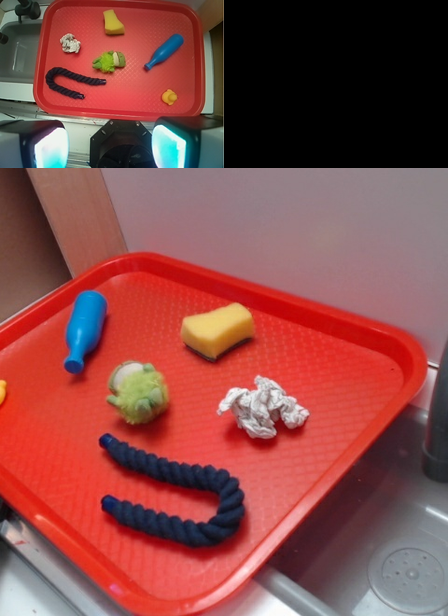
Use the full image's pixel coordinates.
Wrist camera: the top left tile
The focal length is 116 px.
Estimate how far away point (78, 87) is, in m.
0.28
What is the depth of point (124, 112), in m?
0.27
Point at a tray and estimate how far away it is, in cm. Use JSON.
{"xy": [195, 45], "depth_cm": 28.0}
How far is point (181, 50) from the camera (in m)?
0.28
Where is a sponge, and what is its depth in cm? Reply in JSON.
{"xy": [113, 22], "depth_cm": 26.9}
